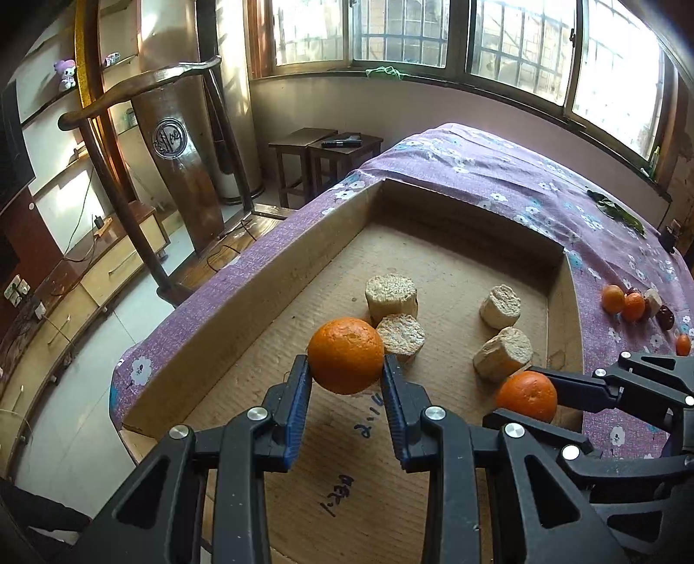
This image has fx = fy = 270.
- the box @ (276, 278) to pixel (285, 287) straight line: 1.1cm.
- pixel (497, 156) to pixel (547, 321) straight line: 44.3cm.
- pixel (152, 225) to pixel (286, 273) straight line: 147.4cm.
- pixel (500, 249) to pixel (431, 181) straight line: 14.7cm.
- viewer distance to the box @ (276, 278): 17.4cm.
